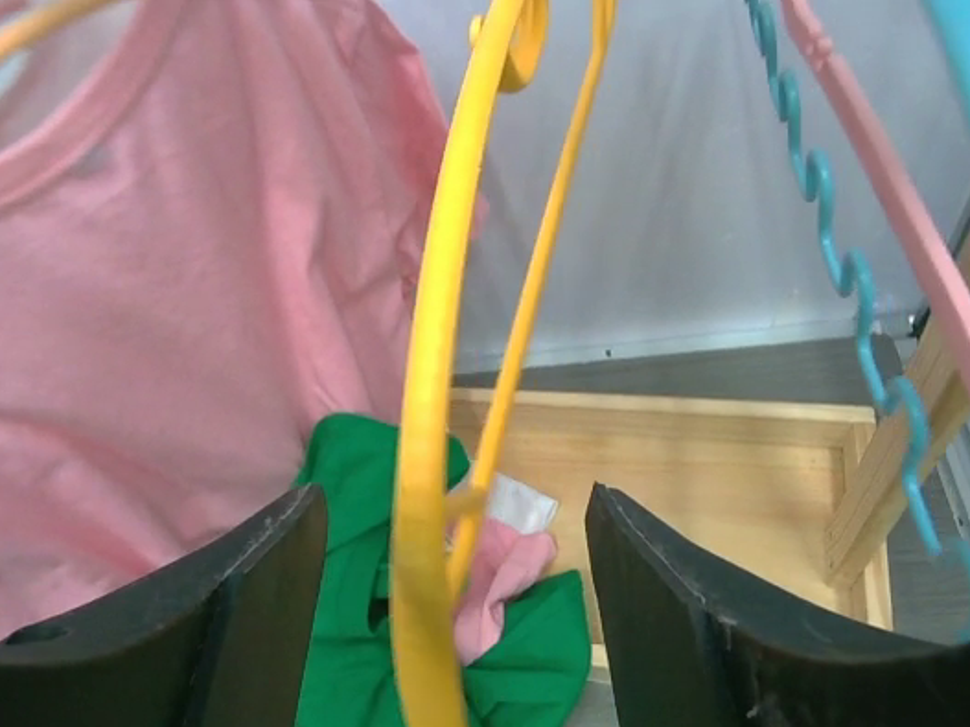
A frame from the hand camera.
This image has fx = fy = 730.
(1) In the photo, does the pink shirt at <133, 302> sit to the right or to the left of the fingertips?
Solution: Left.
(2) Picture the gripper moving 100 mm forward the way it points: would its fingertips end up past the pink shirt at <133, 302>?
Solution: No.
